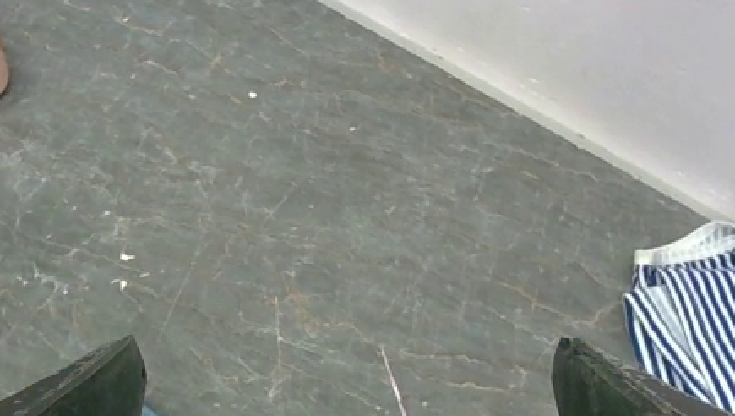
viewer distance to the surface at <555, 190>:
66.1 cm
viewer distance to the surface at <494, 176>:
66.2 cm
viewer distance to the surface at <261, 212>:
60.6 cm
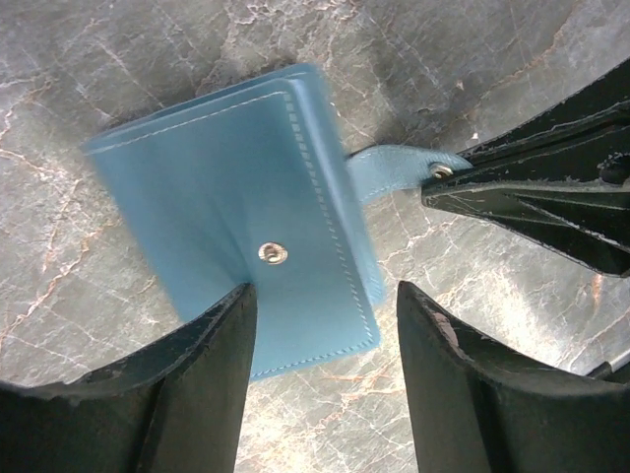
viewer distance to the surface at <64, 345>:
16.7 cm
viewer distance to the surface at <472, 257>:
21.2 cm
viewer distance to the surface at <40, 233>:
15.0 cm
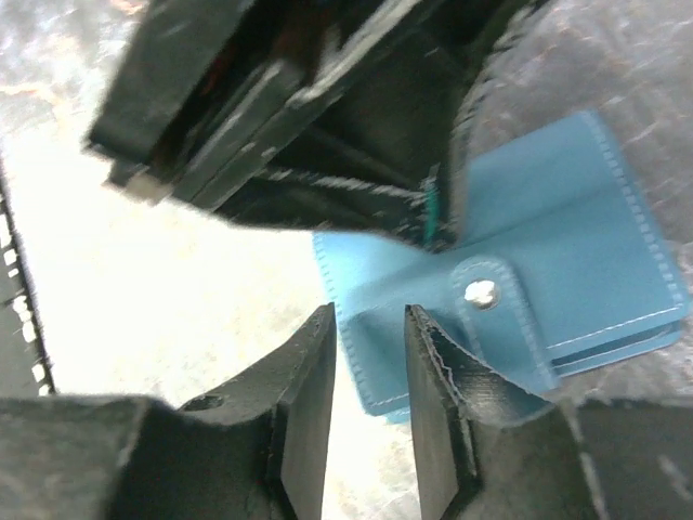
viewer distance to the surface at <30, 353>:
24.5 cm
viewer distance to the surface at <158, 21>:
6.3 cm
viewer distance to the surface at <204, 277>:
21.0 cm
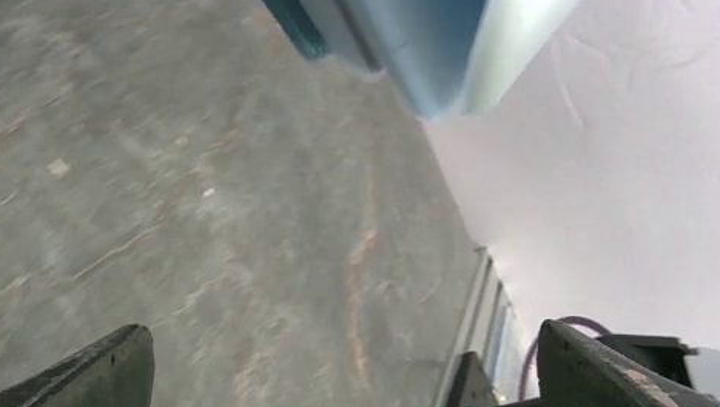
viewer distance to the surface at <487, 298>:
66.5 cm
viewer distance to the surface at <67, 148>:
22.3 cm
viewer distance to the surface at <532, 252>:
71.3 cm
